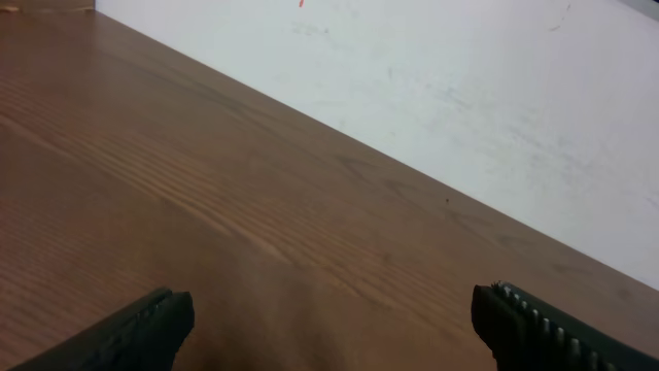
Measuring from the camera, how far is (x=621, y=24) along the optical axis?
18.25 inches

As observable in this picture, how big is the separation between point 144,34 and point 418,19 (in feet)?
1.587

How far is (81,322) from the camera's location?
0.209m

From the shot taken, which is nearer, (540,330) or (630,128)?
(540,330)

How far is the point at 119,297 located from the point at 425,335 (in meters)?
0.257

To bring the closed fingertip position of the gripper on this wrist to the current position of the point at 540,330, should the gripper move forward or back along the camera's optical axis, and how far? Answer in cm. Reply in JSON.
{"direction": "back", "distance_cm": 2.3}

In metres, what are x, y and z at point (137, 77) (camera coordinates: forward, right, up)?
(0.477, -0.281, 0.156)

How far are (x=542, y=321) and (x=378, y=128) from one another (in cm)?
54.7

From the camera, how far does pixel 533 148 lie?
0.564 m

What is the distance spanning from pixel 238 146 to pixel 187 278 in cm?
21.9

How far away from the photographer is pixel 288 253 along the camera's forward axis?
32.7cm

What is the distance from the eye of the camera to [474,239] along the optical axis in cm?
49.9

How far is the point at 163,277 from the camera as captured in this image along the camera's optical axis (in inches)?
10.00

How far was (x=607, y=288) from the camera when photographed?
1.799 ft

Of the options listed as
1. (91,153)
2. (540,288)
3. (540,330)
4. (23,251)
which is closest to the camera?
(540,330)

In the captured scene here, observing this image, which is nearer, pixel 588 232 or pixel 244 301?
pixel 244 301

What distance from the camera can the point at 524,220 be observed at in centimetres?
63.0

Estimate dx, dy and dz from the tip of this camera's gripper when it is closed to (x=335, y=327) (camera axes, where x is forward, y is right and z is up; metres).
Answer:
(0.186, 0.003, -0.085)

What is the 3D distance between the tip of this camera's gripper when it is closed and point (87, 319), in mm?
200

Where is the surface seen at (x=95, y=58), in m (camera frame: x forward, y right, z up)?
(0.472, -0.339, 0.183)

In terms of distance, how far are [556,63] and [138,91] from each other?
1.988 feet

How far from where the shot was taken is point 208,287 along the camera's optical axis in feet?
0.865

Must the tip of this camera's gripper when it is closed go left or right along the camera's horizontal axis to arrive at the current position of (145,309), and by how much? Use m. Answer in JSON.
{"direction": "left", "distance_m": 0.043}

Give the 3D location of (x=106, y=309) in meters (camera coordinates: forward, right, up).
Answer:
(0.220, -0.150, -0.082)

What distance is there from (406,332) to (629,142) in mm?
510

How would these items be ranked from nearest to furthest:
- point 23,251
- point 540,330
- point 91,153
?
point 540,330
point 23,251
point 91,153

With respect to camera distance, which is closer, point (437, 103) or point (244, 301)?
point (244, 301)
